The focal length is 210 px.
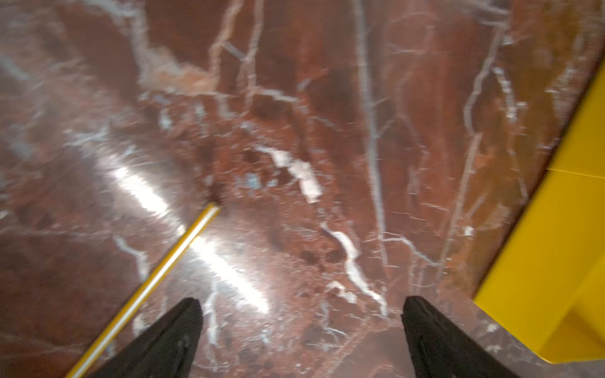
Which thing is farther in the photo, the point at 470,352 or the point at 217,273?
the point at 217,273

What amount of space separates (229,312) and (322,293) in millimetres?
75

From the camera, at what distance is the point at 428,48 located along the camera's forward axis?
0.148m

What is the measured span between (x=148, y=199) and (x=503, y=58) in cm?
27.5

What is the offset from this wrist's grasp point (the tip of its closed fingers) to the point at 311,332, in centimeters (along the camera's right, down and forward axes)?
(0.9, 7.0, 9.4)

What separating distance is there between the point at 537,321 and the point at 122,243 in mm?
345

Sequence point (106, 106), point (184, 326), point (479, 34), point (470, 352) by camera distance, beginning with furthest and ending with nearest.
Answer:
point (479, 34) → point (106, 106) → point (184, 326) → point (470, 352)

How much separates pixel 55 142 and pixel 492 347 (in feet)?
1.630

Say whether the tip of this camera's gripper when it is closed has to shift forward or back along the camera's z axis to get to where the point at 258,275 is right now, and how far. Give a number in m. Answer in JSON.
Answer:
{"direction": "forward", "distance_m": 0.063}

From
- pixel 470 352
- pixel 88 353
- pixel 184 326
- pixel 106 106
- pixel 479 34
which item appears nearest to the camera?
pixel 470 352

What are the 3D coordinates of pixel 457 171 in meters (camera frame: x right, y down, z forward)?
(0.139, -0.014, 0.188)

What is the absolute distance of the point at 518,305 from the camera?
0.211m

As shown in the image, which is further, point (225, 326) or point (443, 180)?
point (443, 180)

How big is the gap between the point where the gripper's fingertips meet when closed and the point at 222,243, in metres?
0.073

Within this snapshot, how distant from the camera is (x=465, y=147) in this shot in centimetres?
18.3

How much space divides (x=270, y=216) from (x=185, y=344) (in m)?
0.079

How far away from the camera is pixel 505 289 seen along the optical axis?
0.224m

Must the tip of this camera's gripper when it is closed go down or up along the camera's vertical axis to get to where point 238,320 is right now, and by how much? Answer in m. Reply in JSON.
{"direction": "down", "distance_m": 0.045}

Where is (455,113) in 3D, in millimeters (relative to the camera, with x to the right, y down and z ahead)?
(124, -56, 170)

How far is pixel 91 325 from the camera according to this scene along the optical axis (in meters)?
0.133

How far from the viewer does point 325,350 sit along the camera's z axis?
0.201 meters

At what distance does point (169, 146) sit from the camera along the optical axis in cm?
11.9

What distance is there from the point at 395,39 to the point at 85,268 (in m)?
0.233

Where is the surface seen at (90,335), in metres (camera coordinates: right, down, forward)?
(-0.134, 0.088, 0.134)

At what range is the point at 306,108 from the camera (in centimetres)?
13.5

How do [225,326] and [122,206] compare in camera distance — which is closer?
[122,206]

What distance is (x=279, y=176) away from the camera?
14.2cm
